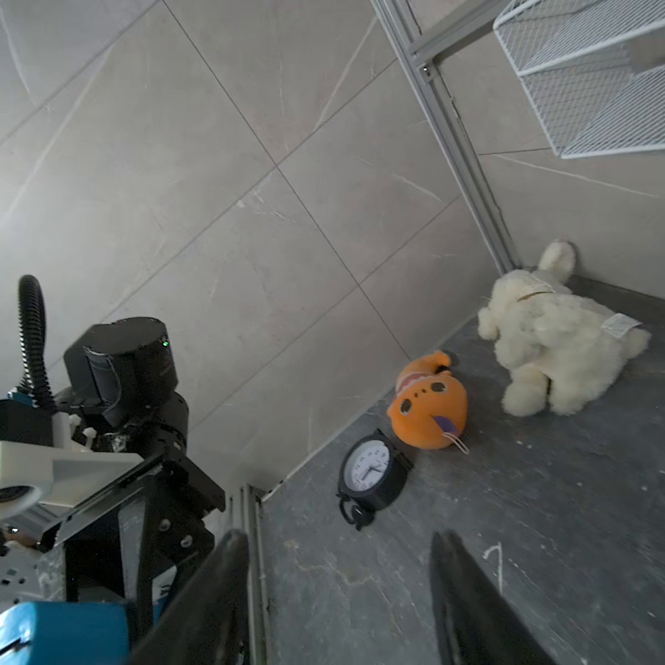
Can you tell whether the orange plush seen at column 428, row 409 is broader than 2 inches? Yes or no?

Yes.

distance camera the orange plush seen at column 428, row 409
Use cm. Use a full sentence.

The orange plush seen at column 428, row 409 appears at a camera distance of 51.8 centimetres.

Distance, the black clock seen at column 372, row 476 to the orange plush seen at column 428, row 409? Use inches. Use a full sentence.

The orange plush seen at column 428, row 409 lies at a distance from the black clock seen at column 372, row 476 of about 5.5 inches.

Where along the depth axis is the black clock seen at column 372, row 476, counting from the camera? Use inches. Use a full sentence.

The camera sees the black clock seen at column 372, row 476 at a depth of 22.5 inches.

